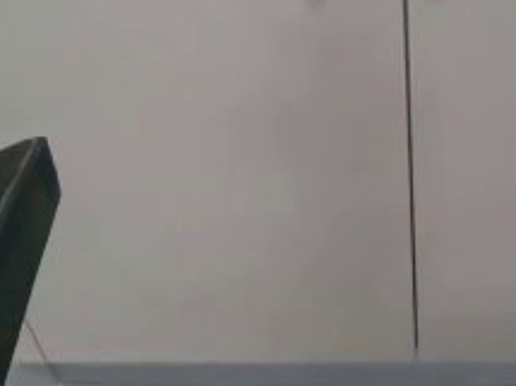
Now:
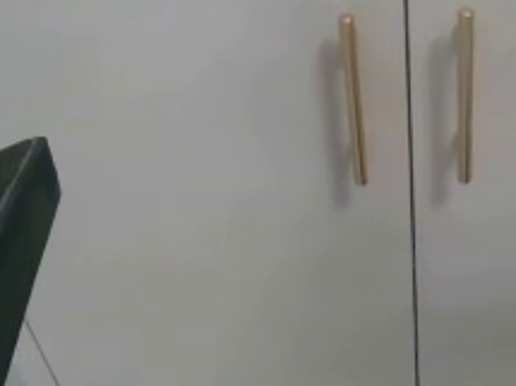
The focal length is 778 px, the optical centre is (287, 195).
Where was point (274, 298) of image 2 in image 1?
[244, 133]
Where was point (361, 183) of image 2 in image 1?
out of view
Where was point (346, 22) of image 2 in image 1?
out of view
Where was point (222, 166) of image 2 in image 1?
out of view
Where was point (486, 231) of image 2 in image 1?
[493, 32]
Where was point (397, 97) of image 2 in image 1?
out of view
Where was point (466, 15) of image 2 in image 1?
out of view
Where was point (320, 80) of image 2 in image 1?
out of view
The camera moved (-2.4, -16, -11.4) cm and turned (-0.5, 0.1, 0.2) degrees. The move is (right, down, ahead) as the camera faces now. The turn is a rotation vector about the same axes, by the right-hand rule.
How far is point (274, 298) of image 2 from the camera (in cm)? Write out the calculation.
Match in image 1: (244, 133)
Lens distortion: small
Without the rotation = (244, 133) rotated by (0.5, -0.1, -0.2) degrees = (242, 126)
Parallax in y = 126 − 298 = -172 px
Pixels from centre = 126 − 195 = -69 px
Depth = (focal length × move down − pixels from centre × move ahead) / parallax = (778 × (-16) − (-69) × (-11.4)) / (-172) = (-12448 − 786.6) / (-172) = -13234.6 / (-172) = 76.9 cm
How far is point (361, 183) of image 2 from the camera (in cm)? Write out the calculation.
Match in image 1: out of view, so can't triangulate
Depth ≈ 63.8 cm
